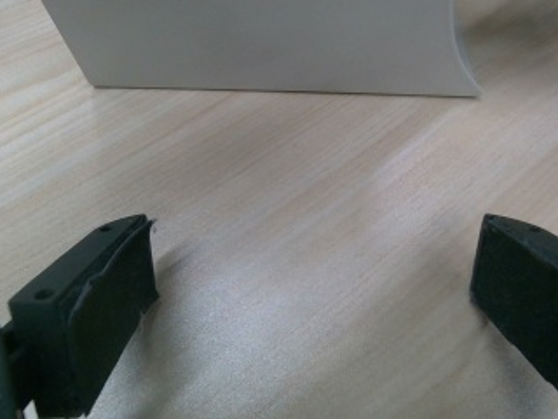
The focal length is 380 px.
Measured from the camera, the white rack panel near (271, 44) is 12.3 cm away.
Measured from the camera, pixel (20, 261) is 10.6 cm away.
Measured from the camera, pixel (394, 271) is 10.7 cm away.
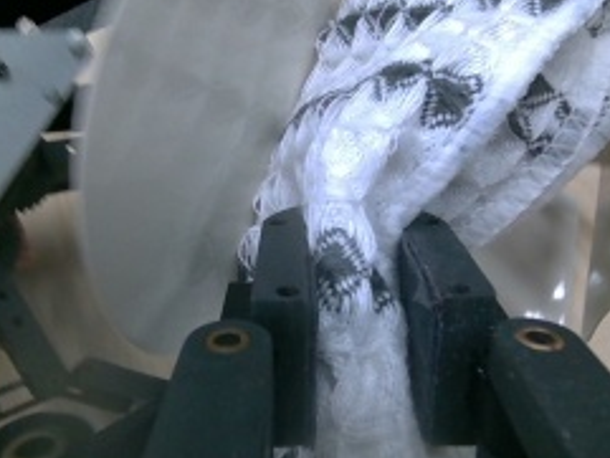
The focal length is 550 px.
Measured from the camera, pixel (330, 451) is 8.3 cm away.
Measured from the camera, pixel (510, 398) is 6.5 cm away.
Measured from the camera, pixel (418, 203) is 9.3 cm away.
